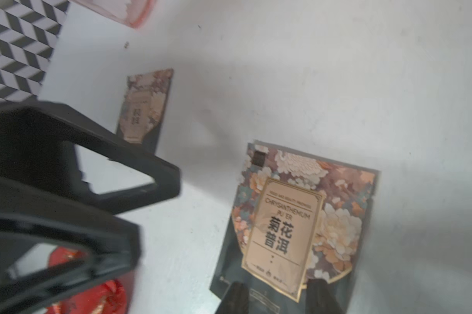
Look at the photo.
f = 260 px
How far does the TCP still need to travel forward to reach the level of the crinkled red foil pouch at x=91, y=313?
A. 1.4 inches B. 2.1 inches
B
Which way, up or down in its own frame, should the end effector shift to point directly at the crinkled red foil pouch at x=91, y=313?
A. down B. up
A
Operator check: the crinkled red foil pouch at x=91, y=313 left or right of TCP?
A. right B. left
B
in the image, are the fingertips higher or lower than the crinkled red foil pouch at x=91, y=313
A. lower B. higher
B
